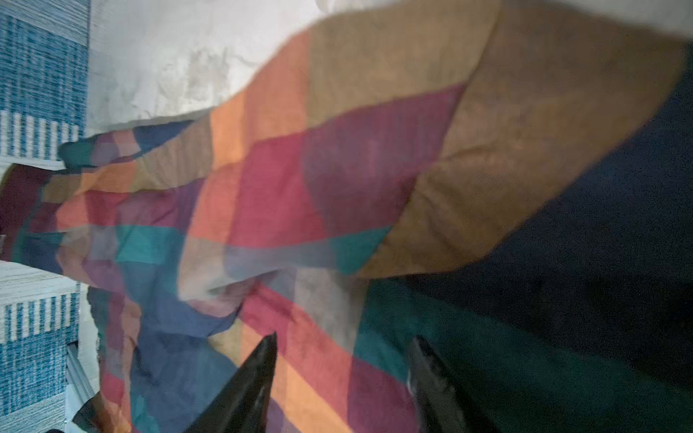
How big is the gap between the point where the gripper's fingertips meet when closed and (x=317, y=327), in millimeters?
44

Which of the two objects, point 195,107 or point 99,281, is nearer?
point 195,107

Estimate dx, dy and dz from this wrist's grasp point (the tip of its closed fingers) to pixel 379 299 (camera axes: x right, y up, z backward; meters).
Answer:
(0.018, 0.013, -0.020)

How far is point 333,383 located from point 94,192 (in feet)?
1.00

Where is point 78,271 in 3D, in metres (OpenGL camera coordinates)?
(-0.281, -0.058, -0.258)

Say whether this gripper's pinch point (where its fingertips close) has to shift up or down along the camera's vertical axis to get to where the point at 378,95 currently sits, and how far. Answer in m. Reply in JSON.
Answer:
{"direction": "up", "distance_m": 0.090}

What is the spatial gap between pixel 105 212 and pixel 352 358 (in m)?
0.28

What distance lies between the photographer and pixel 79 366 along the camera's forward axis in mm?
467

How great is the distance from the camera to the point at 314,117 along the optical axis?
100 mm

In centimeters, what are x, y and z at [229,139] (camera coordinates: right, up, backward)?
(-6.7, 4.1, -14.4)

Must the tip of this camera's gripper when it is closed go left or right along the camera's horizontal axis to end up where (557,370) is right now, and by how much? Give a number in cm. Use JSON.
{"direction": "right", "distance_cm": 6.7}

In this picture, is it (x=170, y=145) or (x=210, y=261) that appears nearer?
(x=210, y=261)

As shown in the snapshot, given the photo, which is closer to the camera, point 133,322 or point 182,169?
point 182,169

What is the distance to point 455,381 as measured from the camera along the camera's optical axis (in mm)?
69

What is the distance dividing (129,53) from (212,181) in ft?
1.02

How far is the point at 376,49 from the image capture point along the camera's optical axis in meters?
0.09

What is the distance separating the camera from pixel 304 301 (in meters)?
0.14

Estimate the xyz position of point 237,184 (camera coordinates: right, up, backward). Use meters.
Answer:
(-0.054, 0.014, -0.126)

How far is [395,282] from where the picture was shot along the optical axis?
11.1 cm

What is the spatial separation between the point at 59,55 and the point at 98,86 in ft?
0.53

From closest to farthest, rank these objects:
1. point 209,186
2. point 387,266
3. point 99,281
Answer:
point 387,266 → point 209,186 → point 99,281

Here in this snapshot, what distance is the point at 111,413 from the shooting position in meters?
0.32

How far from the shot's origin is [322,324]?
0.437ft

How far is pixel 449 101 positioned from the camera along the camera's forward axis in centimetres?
7.9

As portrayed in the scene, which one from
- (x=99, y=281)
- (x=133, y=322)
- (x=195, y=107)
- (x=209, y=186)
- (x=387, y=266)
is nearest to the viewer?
(x=387, y=266)

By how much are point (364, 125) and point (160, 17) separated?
1.027ft

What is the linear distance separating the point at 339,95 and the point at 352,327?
9.9 centimetres
